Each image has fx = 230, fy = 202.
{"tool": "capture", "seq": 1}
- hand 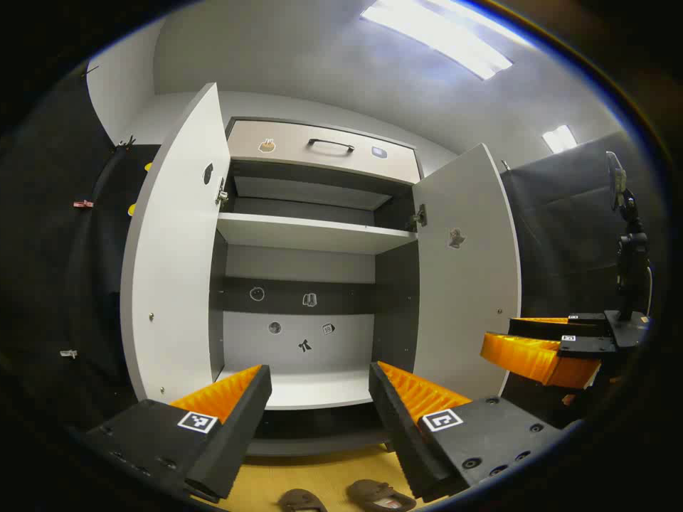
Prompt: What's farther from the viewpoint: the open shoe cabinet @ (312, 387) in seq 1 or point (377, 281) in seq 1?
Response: Probably point (377, 281) in seq 1.

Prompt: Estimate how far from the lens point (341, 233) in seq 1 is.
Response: Point (341, 233) in seq 1 sits about 52.2 cm away.

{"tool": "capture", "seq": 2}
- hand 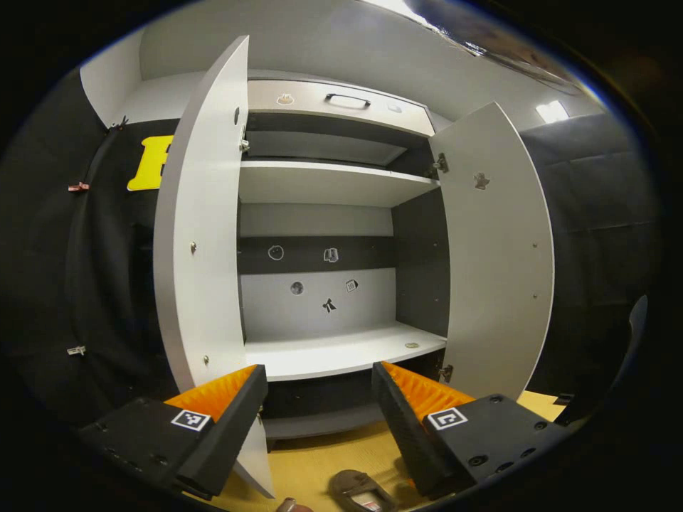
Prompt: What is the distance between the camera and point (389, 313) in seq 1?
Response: The camera is 64.2 cm from point (389, 313) in seq 1.

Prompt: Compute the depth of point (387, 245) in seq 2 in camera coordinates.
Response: 74.2 cm.

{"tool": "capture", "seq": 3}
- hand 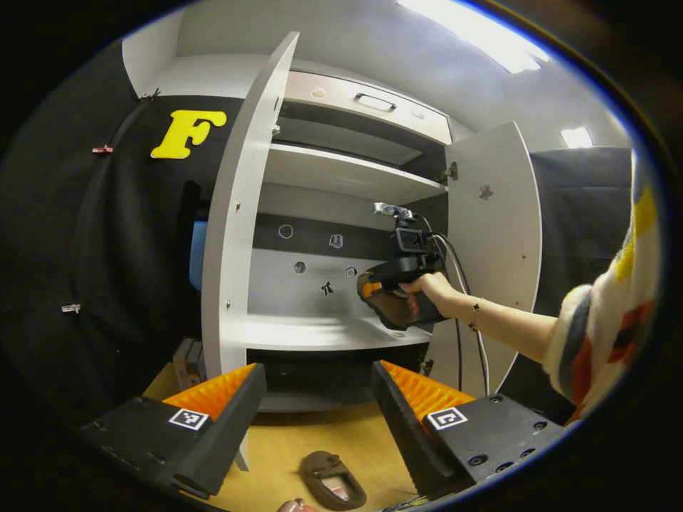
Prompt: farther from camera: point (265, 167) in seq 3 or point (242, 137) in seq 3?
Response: Point (265, 167) in seq 3.

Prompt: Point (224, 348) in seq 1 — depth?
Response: Approximately 58.5 cm.

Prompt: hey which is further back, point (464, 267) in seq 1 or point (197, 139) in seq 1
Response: I think point (464, 267) in seq 1.

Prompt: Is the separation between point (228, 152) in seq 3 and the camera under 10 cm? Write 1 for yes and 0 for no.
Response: 0

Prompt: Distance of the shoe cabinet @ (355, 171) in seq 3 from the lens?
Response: I'd estimate 50.8 cm.

